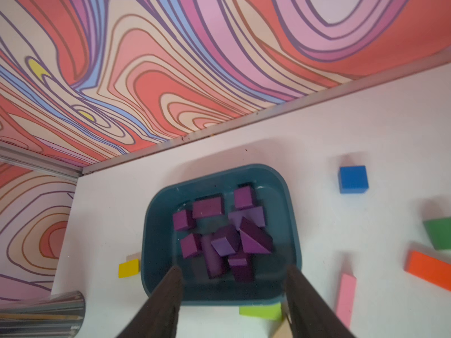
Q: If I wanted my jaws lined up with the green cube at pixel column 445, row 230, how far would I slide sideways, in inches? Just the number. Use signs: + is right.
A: 9.0
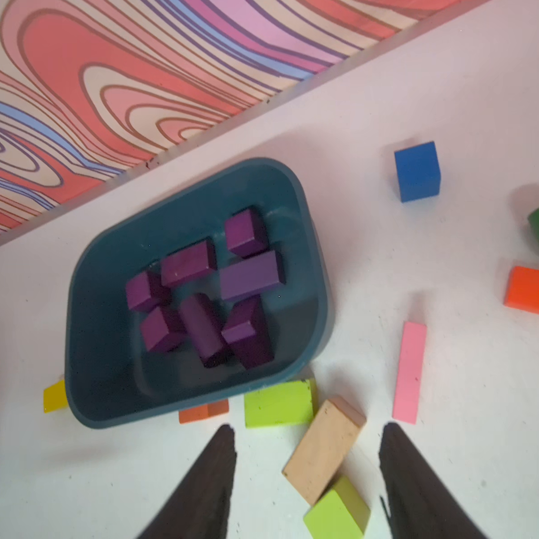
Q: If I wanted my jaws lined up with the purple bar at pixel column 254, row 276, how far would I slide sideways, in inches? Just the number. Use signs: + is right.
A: -2.0
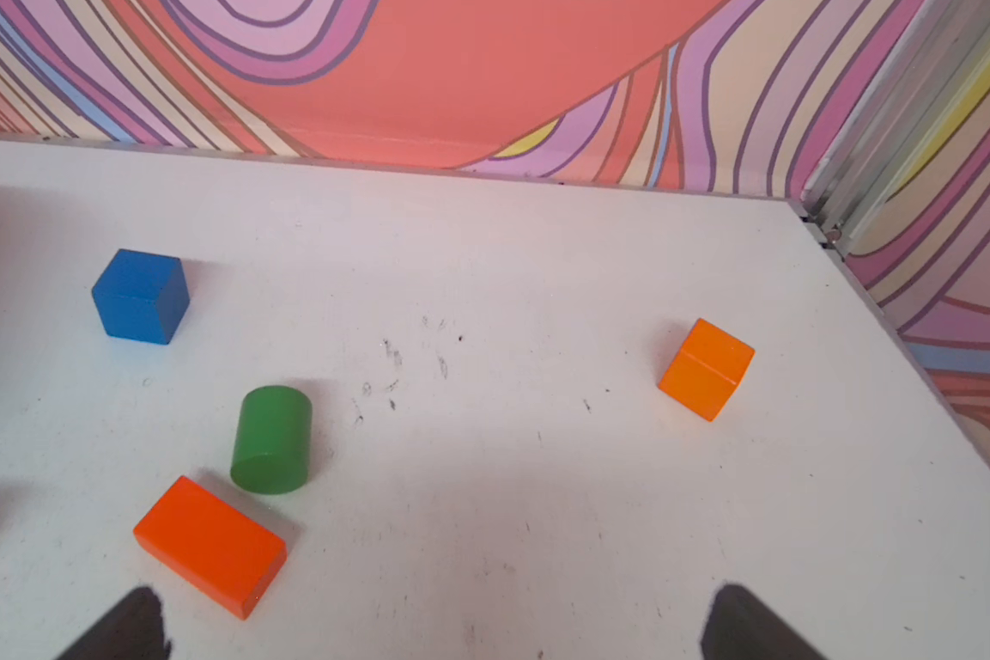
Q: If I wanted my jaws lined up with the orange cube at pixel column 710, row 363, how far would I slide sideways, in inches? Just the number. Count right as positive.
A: 5.2
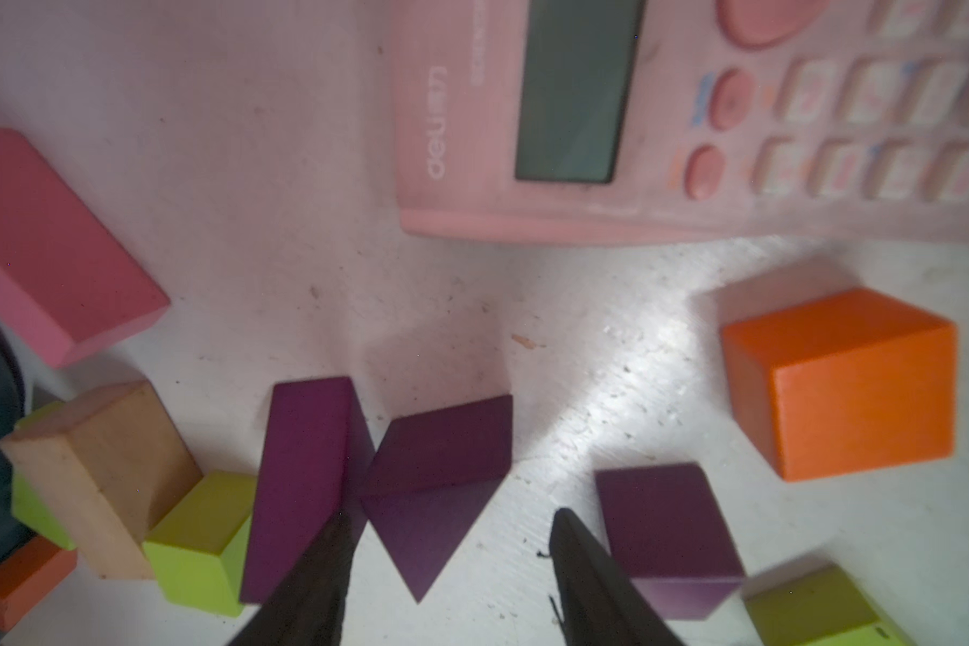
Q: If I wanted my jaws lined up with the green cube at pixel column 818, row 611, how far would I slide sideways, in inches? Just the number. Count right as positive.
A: 4.3
